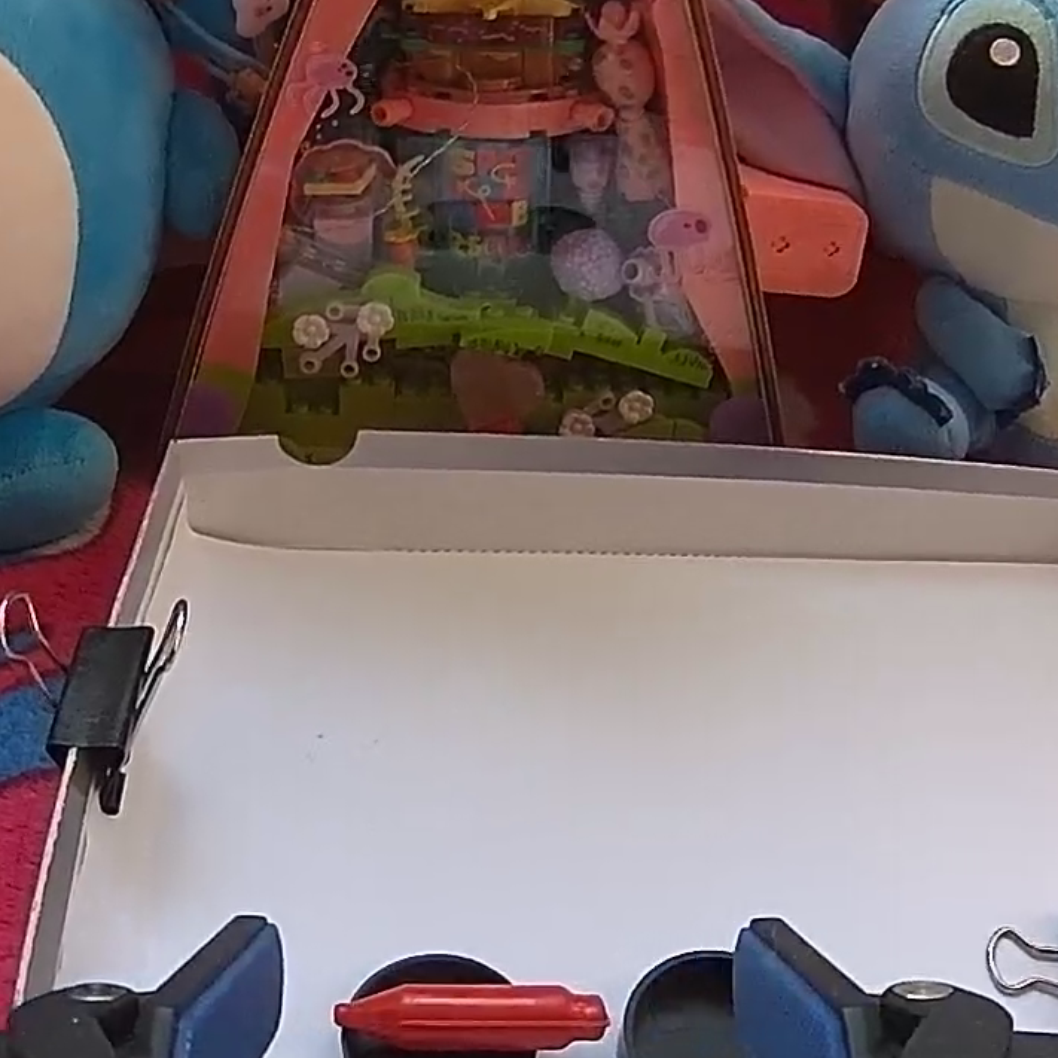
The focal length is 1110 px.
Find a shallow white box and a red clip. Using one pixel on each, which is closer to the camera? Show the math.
Shallow white box: at (558, 709), depth ≈ 25.9 cm
Red clip: at (433, 1011), depth ≈ 18.0 cm
Depths: 18.0 < 25.9
Answer: red clip
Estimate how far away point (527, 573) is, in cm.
29.4
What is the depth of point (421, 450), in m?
0.284
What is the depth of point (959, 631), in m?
0.292
